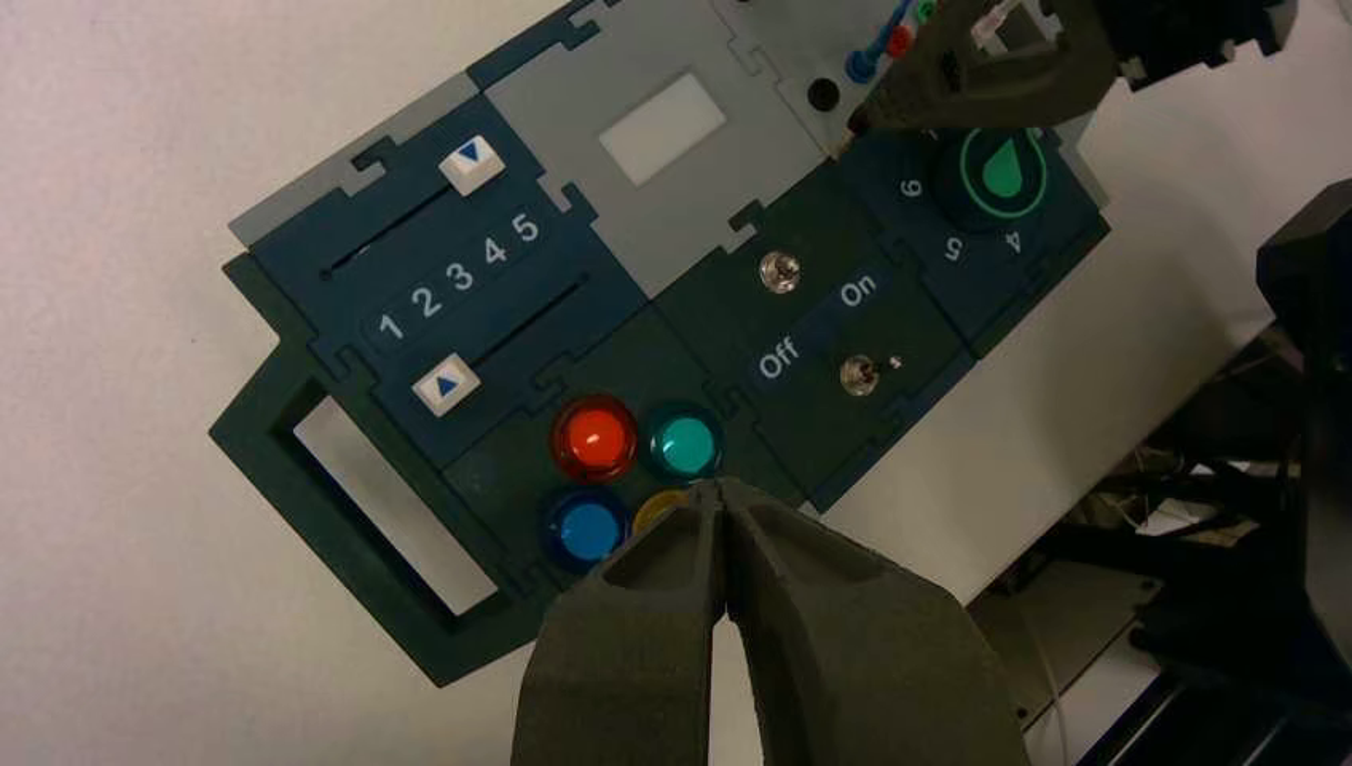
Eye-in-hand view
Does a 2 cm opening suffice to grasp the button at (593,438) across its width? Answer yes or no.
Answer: No.
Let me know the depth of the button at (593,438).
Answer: Around 24.5 cm.
